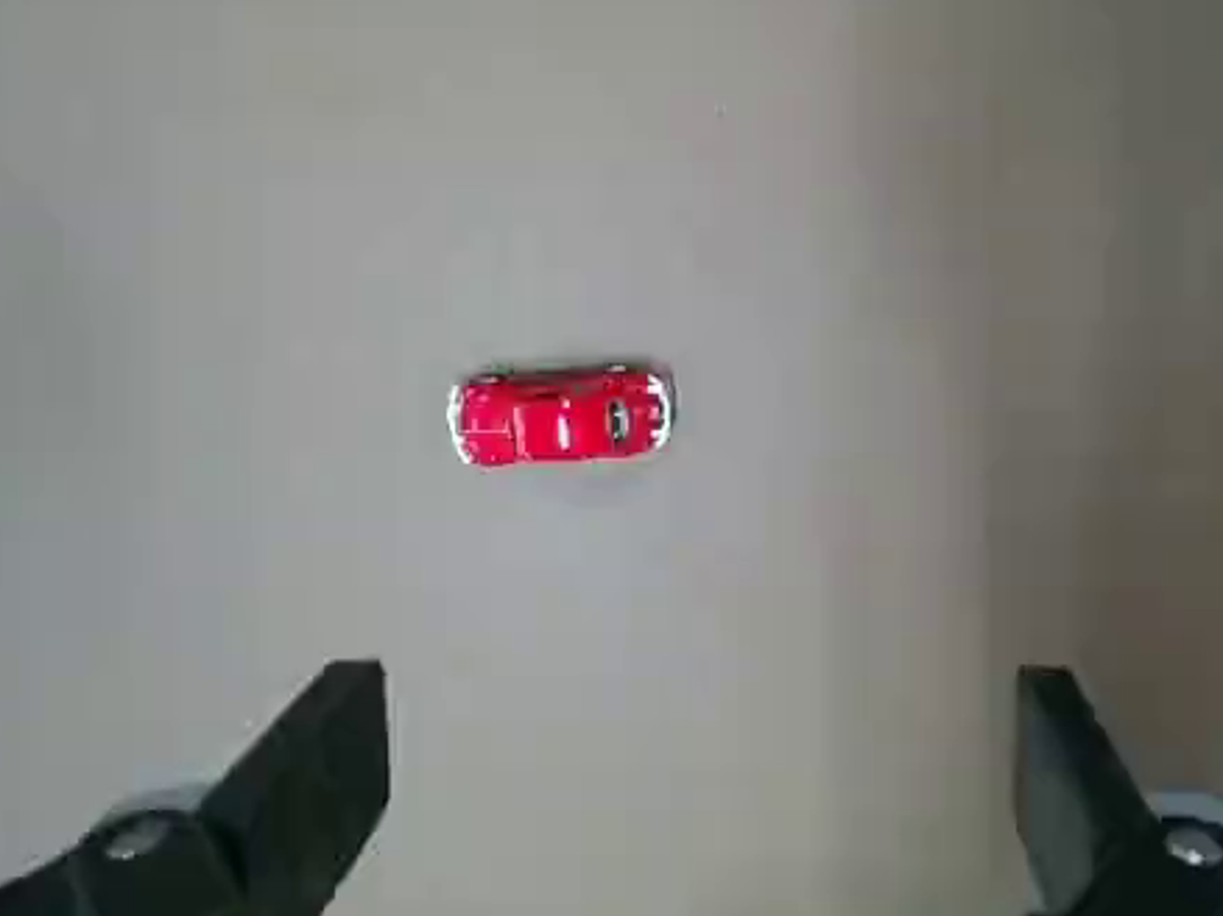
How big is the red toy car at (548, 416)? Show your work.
Actual span ≈ 11.7 cm
Edges: (450, 423), (670, 408)
Span in the image = √((670 - 450)² + (423 - 408)²) = 221 px
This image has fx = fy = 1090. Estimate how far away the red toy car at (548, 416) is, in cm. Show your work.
Depth = focal length × actual span / span in the image = 1090 × 11.7 / 221 = 57.7 cm
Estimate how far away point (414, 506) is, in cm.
59.8
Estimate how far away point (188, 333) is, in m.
0.580
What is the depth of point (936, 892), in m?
0.641
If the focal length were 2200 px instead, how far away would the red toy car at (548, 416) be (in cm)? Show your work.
Depth = focal length × actual span / span in the image = 2200 × 11.7 / 221 = 116.5 cm
